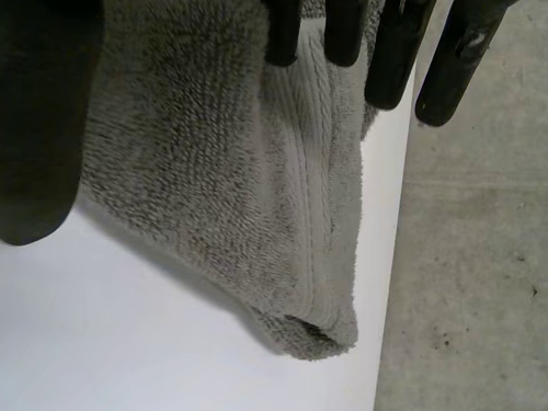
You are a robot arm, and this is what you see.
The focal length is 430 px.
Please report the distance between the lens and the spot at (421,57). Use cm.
~66.4cm.
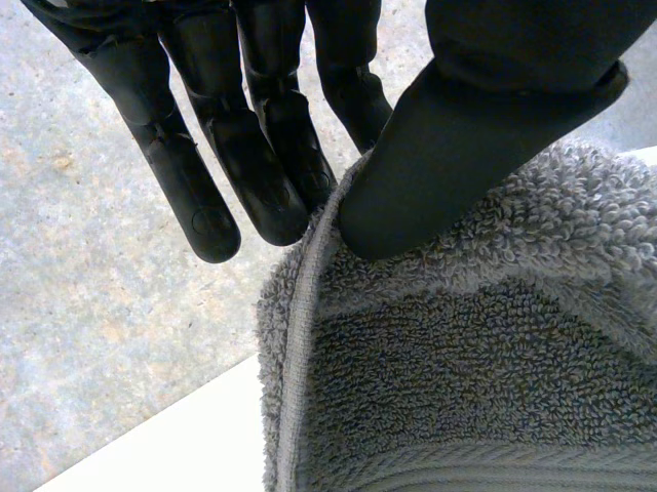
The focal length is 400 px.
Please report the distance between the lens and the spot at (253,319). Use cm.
~69.4cm.
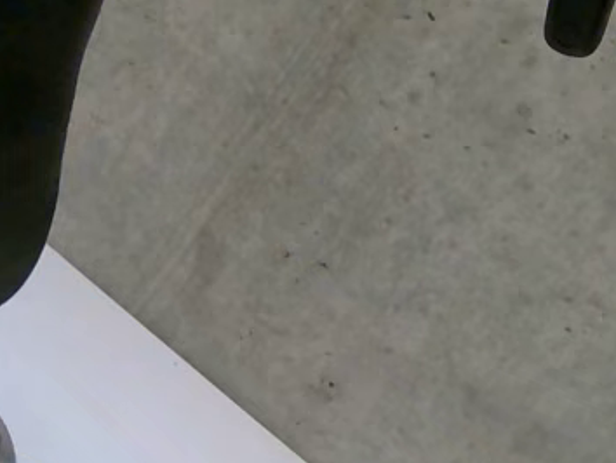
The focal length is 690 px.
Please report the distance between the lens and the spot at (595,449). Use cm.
~61.4cm.
